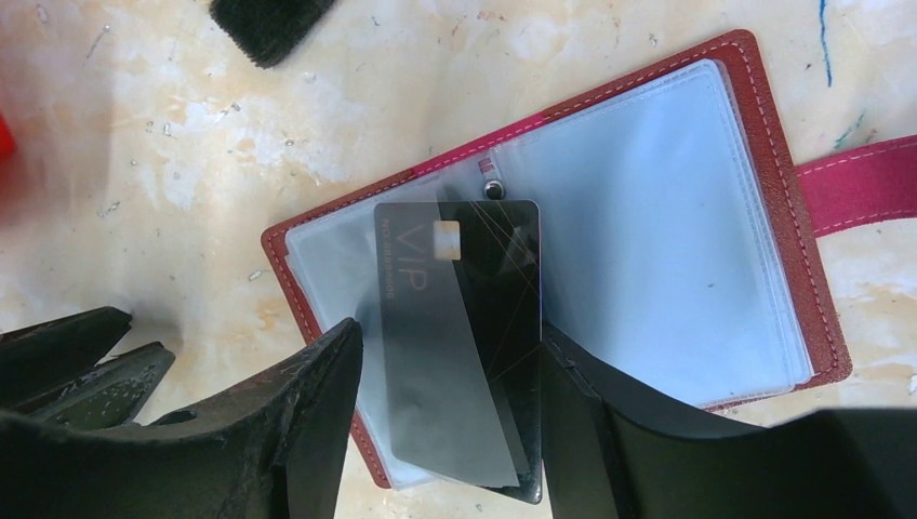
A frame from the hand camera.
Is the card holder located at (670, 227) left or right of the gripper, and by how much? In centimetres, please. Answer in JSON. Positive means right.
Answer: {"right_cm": 6.6}
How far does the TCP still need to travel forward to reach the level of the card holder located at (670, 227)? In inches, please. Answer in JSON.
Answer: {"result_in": 0.6}
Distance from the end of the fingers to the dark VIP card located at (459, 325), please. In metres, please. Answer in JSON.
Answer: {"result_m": 0.010}
